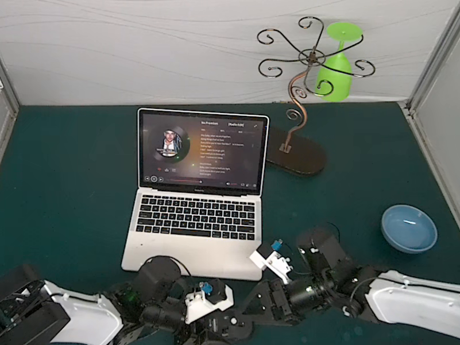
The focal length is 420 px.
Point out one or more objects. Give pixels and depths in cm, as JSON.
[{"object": "green plastic goblet", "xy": [335, 73], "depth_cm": 86.2}, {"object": "brown copper cup holder stand", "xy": [289, 149], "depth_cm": 111.6}, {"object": "silver laptop", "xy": [201, 190], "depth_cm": 103.4}, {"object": "blue bowl", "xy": [409, 228], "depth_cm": 97.5}]
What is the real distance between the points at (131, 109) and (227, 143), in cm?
24.0
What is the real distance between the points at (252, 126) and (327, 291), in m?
0.405
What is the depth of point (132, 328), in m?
0.677
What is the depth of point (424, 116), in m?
1.268
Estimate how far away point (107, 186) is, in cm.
104.7
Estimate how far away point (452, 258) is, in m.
0.943
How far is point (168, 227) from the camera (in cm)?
97.4
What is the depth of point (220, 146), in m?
0.991
